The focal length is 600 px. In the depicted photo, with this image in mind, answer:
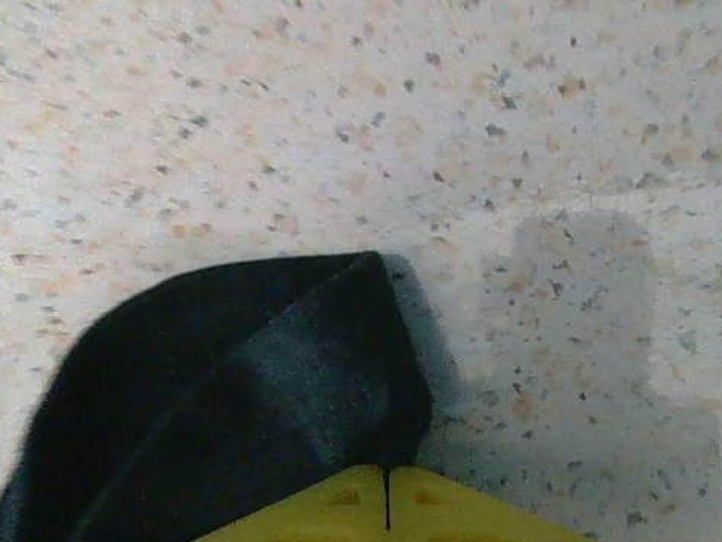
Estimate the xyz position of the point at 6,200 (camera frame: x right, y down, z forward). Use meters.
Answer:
(-0.078, -0.015, 0.133)

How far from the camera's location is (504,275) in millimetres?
101

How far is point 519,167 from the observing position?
0.100 meters

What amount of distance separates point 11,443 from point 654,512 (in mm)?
129

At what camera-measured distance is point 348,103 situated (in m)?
0.110

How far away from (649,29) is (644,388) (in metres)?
0.058

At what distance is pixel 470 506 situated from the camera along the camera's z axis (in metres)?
0.075

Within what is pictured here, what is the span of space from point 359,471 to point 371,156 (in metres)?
0.054

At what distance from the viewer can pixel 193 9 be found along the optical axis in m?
0.120

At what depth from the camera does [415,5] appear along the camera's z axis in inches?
4.17

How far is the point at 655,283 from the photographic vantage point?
94 mm

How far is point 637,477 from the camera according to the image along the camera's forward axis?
94mm

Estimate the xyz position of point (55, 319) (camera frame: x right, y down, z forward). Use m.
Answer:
(-0.065, 0.010, 0.129)

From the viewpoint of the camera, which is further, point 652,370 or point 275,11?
point 275,11

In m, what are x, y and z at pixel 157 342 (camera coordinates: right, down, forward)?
(-0.038, 0.014, 0.114)

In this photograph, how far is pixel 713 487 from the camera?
0.091m

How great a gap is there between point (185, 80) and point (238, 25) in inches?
0.60

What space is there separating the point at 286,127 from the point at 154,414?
0.059 meters

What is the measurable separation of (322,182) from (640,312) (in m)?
0.059

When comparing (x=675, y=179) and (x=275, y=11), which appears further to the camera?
(x=275, y=11)
